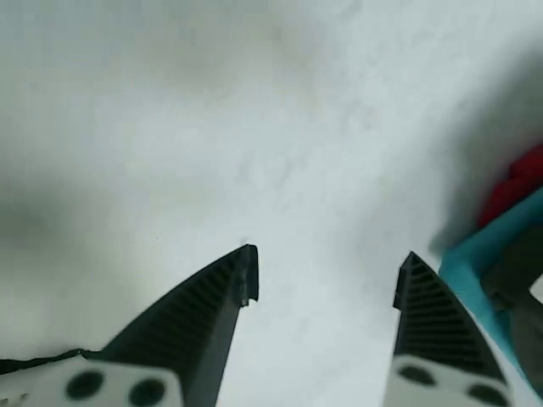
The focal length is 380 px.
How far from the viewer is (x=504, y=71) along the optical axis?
0.192 m

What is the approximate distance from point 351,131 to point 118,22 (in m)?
0.117

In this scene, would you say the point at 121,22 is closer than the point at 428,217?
Yes

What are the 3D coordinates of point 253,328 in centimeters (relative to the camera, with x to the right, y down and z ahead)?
(-1.5, 6.9, 21.2)

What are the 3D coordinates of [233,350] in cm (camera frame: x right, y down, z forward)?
(-2.6, 8.2, 21.4)

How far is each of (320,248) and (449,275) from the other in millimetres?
67

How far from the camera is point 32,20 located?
16.3 cm

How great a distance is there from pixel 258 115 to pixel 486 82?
0.380 ft

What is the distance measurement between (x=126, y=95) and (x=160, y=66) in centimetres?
2.0

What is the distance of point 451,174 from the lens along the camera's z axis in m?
0.203

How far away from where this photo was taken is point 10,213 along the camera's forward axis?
182mm

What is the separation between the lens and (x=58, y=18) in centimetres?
16.4

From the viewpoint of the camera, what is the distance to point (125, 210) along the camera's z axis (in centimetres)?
18.8

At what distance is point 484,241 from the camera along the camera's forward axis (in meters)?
0.191

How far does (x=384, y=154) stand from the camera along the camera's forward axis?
196 mm

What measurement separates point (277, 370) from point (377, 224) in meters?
0.102

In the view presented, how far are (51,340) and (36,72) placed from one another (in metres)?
0.133

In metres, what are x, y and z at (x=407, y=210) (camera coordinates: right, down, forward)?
(0.068, 0.004, 0.205)

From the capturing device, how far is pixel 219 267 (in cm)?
11.7

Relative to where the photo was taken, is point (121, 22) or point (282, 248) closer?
point (121, 22)

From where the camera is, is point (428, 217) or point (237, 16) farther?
point (428, 217)
